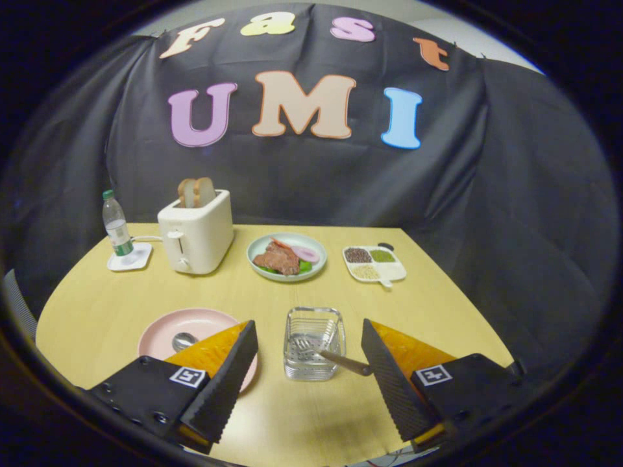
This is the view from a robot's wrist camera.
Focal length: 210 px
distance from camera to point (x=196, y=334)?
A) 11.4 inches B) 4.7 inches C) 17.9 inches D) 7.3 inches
A
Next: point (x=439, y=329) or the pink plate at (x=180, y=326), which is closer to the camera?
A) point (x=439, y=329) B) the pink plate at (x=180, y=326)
B
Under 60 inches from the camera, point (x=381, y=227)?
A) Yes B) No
A
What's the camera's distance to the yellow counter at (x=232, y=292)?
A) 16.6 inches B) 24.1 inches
A
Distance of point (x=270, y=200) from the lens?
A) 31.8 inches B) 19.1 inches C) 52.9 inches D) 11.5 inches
A
